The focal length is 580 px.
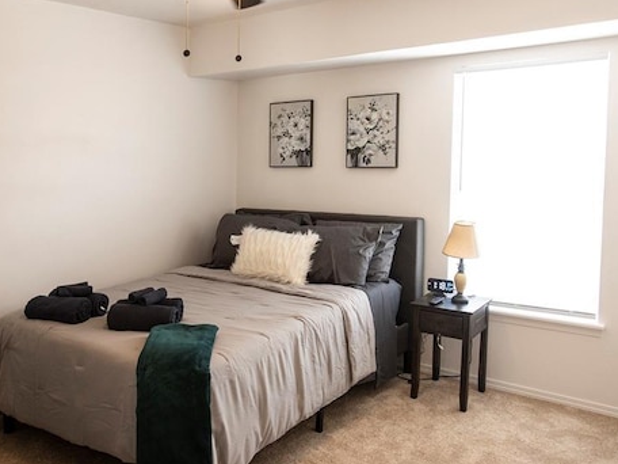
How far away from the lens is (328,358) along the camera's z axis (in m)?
3.21

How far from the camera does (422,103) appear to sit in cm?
413

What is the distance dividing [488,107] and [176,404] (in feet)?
9.47

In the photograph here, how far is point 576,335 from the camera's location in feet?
12.1

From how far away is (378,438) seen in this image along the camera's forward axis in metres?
3.21

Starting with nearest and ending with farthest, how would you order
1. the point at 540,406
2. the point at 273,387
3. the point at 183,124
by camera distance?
the point at 273,387 < the point at 540,406 < the point at 183,124

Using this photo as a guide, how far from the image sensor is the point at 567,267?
3811mm

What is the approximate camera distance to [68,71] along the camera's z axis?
362cm

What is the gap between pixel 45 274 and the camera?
140 inches

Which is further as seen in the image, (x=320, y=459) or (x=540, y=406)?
(x=540, y=406)

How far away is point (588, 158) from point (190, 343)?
270cm

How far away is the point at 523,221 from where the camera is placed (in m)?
3.95

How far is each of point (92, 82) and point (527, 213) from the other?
298 cm

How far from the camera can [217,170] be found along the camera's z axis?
4.92m

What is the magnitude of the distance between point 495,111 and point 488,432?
2.05 metres

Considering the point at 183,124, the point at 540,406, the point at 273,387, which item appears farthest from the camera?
the point at 183,124

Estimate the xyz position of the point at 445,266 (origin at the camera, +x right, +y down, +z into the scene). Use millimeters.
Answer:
(940, 241, 4139)

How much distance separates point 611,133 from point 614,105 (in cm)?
16

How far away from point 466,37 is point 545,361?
80.5 inches

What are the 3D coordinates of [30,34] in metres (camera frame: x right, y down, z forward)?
(-1.66, -1.18, 3.40)

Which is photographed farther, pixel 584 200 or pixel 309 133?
pixel 309 133

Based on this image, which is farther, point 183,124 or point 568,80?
point 183,124

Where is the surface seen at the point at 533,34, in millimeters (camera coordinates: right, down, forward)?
(1212, -1070, 3289)
